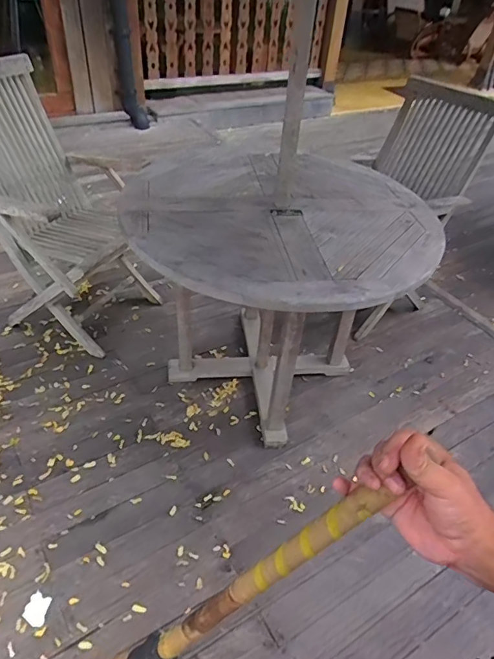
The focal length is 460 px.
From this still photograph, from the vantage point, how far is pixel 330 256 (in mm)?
1270

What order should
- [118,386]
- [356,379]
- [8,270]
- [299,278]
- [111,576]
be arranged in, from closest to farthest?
1. [299,278]
2. [111,576]
3. [118,386]
4. [356,379]
5. [8,270]

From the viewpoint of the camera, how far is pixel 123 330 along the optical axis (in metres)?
2.076

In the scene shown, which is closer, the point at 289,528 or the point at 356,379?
the point at 289,528

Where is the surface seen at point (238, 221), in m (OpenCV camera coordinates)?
(-0.023, -0.305, 1.316)

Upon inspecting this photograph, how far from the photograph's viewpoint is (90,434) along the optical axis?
164.4 cm

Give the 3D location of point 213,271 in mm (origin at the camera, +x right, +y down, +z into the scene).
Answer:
(-84, -144, 1153)

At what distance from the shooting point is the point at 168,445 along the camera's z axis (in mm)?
1654

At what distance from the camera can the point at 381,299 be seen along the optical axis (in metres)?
1.175

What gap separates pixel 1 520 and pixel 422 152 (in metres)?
2.617

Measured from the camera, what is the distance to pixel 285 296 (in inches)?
44.83

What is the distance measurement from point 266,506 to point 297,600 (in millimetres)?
289

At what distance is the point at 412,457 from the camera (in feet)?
1.270

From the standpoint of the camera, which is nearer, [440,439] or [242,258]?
[242,258]

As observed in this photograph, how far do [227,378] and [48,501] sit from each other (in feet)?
2.523

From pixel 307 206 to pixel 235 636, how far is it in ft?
4.095

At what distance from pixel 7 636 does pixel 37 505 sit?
1.164ft

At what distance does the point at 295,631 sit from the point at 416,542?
1040 mm

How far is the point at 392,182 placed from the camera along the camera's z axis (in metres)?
1.716

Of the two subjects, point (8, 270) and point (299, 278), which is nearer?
point (299, 278)

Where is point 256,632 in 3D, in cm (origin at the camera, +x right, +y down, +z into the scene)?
(2.5, 80.8, 123.7)

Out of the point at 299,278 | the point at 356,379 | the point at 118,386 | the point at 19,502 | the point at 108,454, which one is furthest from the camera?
the point at 356,379

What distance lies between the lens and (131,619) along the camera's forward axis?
1226 millimetres
